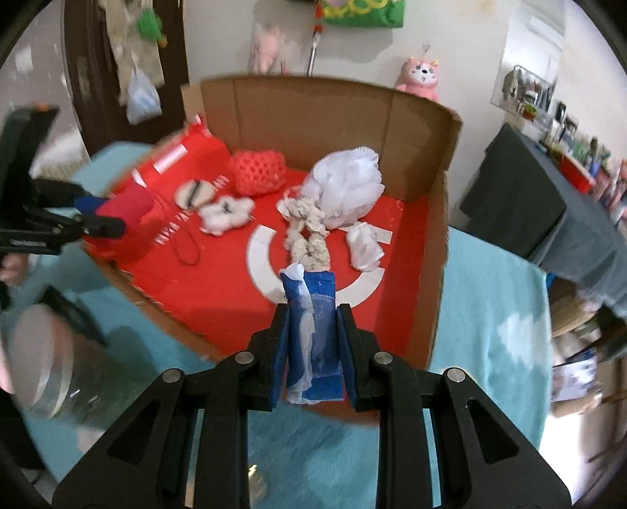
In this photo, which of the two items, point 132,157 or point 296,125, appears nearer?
point 296,125

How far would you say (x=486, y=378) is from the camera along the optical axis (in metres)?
0.155

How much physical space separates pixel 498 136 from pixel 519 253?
2.097 feet

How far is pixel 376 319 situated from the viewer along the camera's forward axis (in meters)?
0.194

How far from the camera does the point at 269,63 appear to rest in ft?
2.979

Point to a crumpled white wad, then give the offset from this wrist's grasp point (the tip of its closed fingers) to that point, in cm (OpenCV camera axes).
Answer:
(364, 246), offset (4.8, -4.0, 9.1)

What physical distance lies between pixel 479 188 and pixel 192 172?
1.164 metres

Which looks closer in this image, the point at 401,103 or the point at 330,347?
the point at 330,347

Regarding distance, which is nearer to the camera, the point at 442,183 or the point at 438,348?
the point at 438,348

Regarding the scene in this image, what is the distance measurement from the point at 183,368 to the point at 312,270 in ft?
0.457

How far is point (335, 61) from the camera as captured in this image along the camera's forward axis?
2.834ft

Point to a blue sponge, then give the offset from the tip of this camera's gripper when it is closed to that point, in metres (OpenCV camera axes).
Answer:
[318,332], offset (0.002, 0.002, -0.020)

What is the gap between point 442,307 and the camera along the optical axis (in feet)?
0.676

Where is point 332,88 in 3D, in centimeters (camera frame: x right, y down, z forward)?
(2.4, -18.2, 22.9)

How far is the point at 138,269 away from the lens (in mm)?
210

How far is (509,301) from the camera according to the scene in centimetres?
20.6

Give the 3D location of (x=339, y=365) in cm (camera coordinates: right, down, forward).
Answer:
(1.3, 5.4, 10.3)

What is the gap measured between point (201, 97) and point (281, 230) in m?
0.260

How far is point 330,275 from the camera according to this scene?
0.415ft
